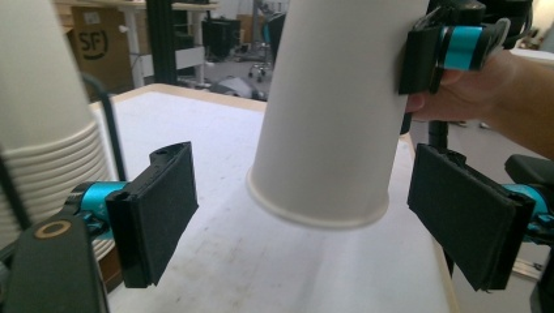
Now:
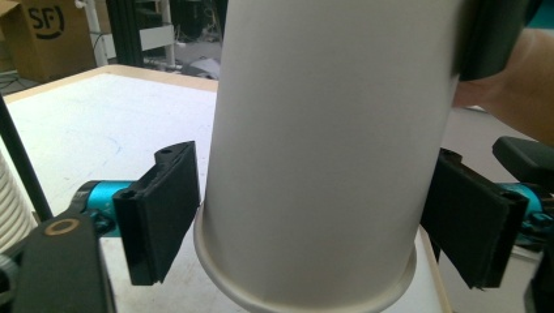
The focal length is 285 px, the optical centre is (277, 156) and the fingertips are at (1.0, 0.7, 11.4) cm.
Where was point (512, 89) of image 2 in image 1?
[504, 107]
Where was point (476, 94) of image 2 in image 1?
[471, 110]
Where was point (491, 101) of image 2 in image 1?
[487, 116]
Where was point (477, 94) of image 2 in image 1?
[472, 110]
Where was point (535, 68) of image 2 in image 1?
[522, 90]
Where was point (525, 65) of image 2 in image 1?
[513, 87]
